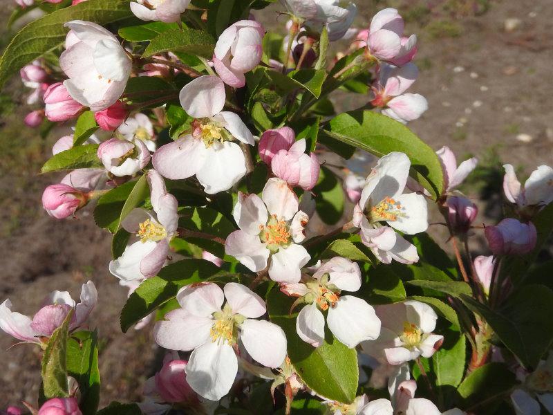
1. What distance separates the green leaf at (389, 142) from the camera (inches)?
10.6 inches
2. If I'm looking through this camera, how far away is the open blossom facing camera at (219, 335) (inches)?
10.2 inches
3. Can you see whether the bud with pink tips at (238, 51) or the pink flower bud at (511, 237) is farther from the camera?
the pink flower bud
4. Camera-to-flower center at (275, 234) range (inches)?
10.0 inches
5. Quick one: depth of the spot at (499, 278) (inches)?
12.1 inches
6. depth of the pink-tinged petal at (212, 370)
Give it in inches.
10.1 inches
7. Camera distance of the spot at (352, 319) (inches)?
9.9 inches
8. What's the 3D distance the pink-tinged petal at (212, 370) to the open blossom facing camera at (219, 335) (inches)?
0.4 inches
